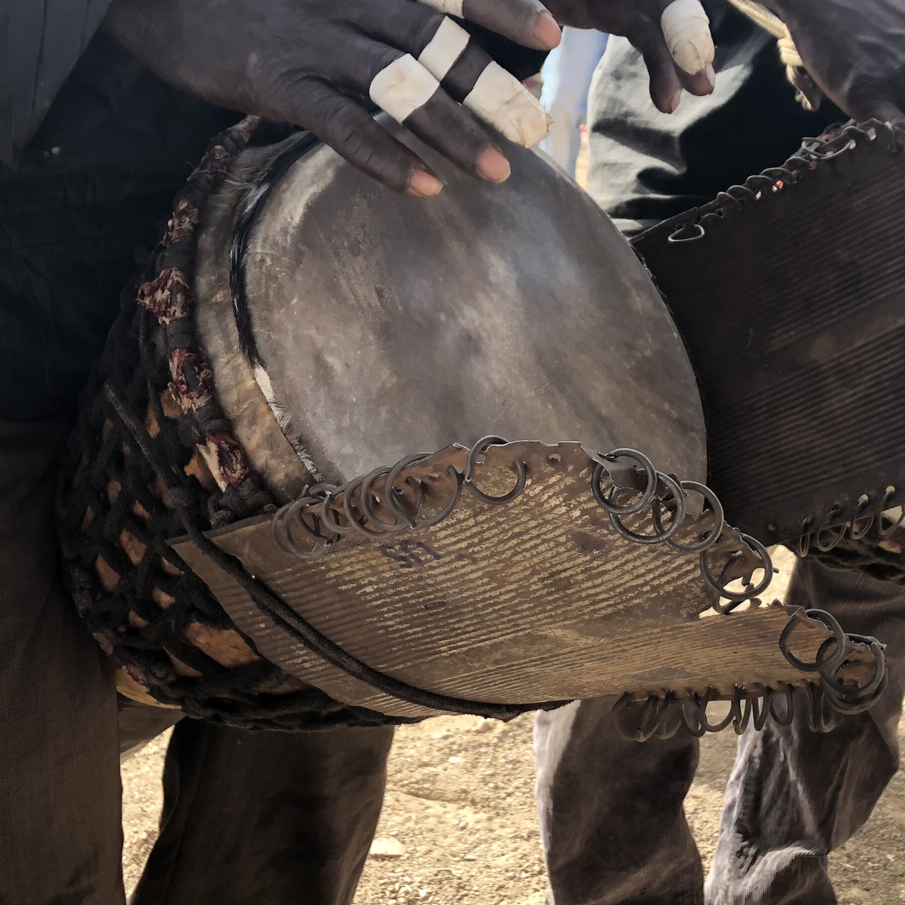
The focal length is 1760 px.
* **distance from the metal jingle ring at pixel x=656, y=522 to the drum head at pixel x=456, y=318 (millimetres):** 285
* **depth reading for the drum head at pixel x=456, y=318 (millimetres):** 1139
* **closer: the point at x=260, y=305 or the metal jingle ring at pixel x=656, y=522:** metal jingle ring at pixel x=656, y=522
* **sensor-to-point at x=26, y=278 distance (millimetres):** 1136
